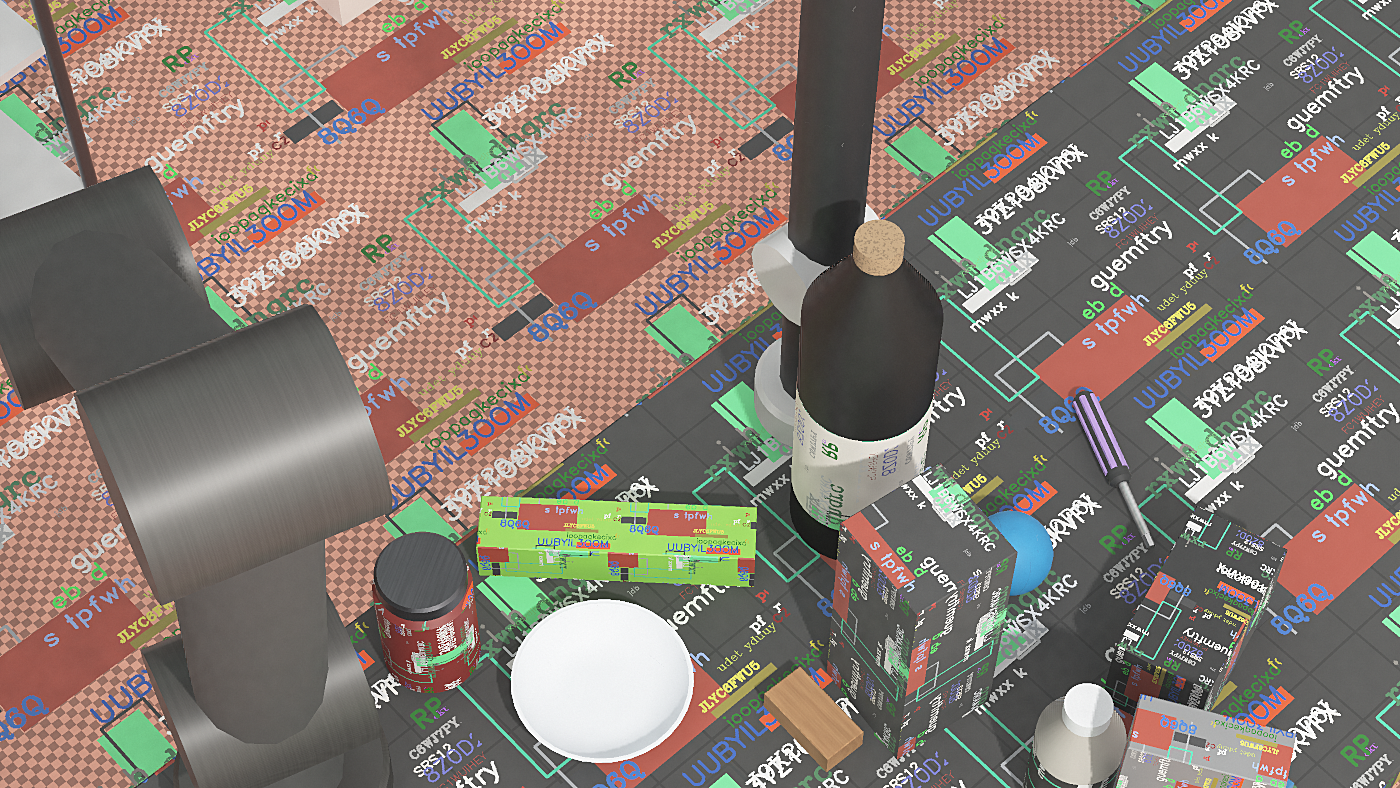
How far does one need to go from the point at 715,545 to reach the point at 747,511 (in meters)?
0.034

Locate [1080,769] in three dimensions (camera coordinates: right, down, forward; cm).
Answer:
(23.3, 23.0, 176.9)

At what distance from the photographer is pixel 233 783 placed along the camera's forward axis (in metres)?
1.711

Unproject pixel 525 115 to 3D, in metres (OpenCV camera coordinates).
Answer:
(-0.201, -0.321, 3.332)

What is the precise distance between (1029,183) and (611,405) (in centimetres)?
105.5

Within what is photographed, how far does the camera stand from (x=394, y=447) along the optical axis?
10.127 feet

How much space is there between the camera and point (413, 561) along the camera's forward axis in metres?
1.826

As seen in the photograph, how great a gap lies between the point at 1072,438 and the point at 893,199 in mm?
1283

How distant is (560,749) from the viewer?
1850 mm

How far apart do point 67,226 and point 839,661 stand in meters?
0.591

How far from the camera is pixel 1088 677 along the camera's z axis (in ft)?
6.266

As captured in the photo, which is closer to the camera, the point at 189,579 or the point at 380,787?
the point at 189,579

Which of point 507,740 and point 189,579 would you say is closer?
point 189,579

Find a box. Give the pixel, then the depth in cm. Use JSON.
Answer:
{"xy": [617, 541], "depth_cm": 192.0}

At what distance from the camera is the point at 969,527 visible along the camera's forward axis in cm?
174.4

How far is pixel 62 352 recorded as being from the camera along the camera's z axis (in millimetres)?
1482

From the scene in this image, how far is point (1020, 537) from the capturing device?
6.243 feet

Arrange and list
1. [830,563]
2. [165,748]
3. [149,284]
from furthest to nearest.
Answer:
1. [165,748]
2. [830,563]
3. [149,284]
